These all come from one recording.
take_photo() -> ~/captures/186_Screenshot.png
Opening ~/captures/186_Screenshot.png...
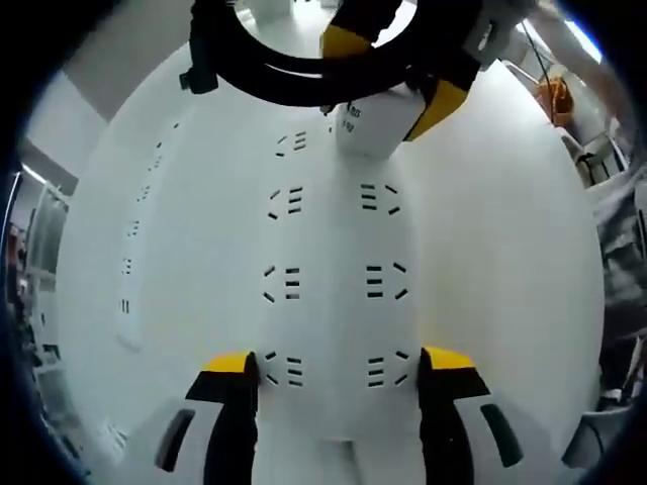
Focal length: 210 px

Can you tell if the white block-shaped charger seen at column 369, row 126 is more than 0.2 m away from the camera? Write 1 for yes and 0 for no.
0
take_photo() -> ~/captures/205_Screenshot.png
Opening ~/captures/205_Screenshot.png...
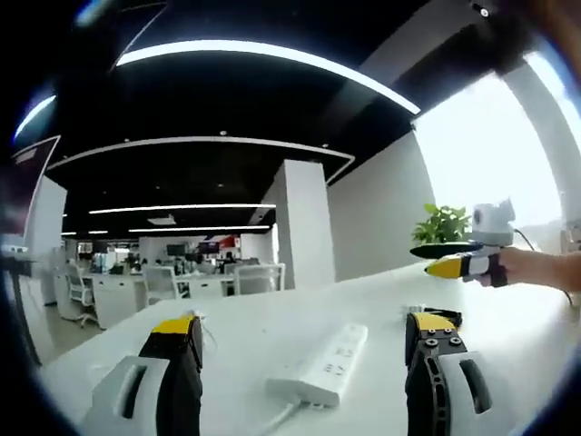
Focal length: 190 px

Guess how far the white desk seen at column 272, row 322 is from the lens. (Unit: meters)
0.432 m
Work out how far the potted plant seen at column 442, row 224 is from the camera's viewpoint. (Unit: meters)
0.724 m
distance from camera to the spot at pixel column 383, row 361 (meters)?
0.198 m
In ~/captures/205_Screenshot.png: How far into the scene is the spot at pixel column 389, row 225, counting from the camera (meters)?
2.583 m
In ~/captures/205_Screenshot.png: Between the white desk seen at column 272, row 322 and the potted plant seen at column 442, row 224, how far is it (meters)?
0.837 m
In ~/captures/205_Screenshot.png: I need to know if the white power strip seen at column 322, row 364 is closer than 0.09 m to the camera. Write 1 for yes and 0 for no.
0
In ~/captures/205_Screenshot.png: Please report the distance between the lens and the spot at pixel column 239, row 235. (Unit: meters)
5.253 m
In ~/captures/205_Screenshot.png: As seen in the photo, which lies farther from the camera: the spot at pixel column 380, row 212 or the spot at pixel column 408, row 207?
The spot at pixel column 380, row 212
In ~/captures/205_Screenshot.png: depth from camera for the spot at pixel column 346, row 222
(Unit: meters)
3.569 m
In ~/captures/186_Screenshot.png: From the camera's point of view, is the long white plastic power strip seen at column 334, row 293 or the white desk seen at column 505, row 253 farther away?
The white desk
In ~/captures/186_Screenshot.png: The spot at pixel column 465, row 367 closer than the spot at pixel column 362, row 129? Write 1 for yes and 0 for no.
1
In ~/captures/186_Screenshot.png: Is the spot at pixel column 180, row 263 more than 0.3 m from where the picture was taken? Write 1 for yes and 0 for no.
0
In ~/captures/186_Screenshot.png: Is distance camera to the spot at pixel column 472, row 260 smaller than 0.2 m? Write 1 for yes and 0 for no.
1
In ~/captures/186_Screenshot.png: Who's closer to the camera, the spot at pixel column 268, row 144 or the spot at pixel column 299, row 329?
The spot at pixel column 299, row 329
